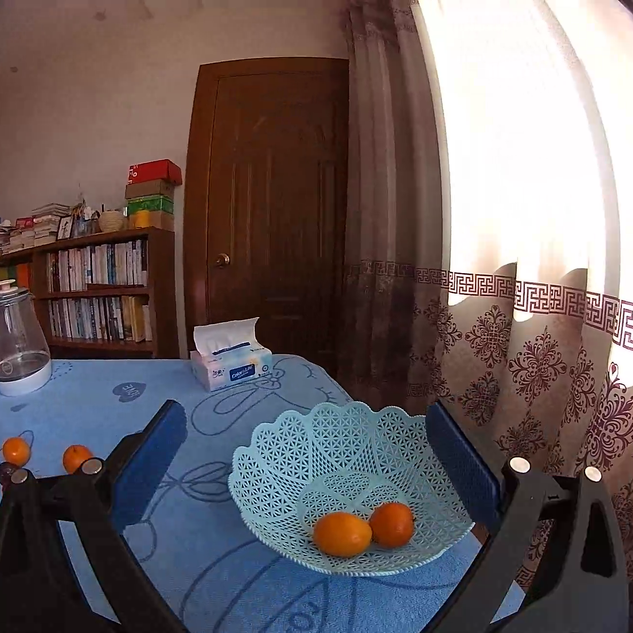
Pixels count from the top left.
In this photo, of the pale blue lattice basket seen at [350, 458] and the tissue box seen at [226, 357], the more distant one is the tissue box.
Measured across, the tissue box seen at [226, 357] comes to 14.1 cm.
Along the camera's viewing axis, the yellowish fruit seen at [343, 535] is 17.5 cm out.
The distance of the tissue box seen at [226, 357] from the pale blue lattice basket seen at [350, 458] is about 27.9 cm.
